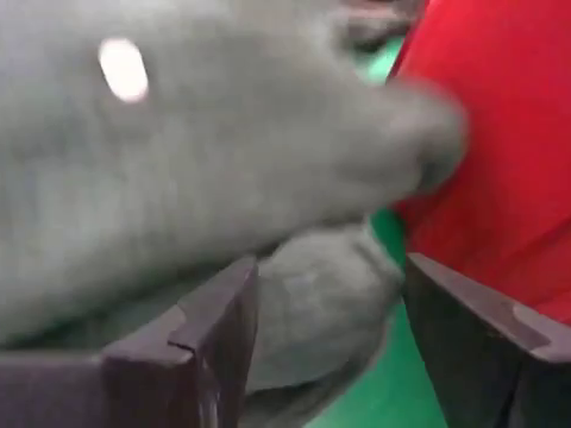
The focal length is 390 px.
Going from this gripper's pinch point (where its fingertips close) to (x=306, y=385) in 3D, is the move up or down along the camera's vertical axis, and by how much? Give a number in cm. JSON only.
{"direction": "down", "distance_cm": 3.1}

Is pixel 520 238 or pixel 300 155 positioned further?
pixel 520 238

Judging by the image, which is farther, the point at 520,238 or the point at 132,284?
the point at 520,238

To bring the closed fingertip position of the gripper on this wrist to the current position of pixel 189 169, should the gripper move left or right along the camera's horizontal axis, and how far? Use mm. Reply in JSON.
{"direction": "left", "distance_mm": 39}

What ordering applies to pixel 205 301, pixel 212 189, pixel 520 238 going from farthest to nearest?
pixel 520 238 > pixel 212 189 > pixel 205 301

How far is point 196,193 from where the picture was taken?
0.107 metres

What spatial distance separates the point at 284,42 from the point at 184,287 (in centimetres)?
8.3

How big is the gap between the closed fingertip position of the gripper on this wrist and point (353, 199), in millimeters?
29

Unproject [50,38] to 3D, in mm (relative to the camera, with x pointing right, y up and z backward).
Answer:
(-72, 54, -119)

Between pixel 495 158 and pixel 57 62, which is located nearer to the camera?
pixel 57 62

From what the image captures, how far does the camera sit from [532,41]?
0.144 m

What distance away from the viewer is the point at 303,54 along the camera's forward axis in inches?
4.92

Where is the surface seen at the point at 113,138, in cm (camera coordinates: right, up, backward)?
(-4.8, 2.1, -10.9)

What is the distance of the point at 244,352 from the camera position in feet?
0.296

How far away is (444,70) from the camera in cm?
19.3

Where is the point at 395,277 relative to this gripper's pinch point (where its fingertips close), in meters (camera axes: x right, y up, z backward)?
(0.019, 0.001, -0.001)

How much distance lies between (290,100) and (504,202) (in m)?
0.117

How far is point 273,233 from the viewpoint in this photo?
113 mm

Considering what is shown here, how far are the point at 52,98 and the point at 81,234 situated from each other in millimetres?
44

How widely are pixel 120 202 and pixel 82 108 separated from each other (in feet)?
0.106

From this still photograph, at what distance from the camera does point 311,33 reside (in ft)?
0.424

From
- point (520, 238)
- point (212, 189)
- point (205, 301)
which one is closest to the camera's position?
point (205, 301)

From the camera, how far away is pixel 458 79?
185 millimetres

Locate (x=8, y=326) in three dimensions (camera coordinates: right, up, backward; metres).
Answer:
(-0.063, -0.026, -0.088)

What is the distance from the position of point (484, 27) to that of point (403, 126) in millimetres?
79

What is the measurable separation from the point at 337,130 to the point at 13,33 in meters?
0.104

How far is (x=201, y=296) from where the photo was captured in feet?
0.256
